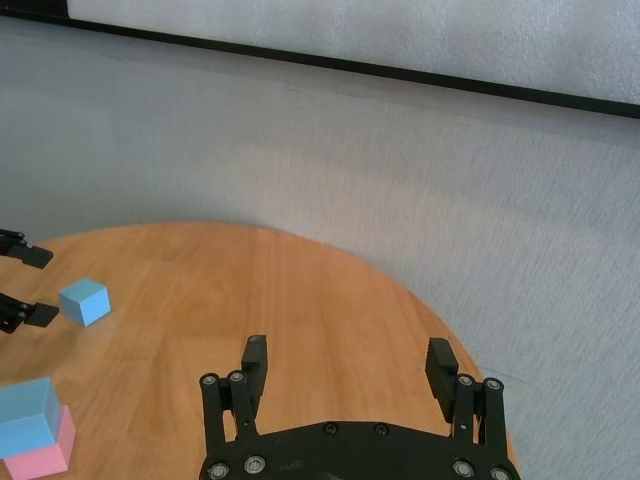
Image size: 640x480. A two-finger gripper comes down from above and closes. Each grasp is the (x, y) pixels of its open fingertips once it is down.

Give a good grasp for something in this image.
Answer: [[46, 312], [125, 305]]

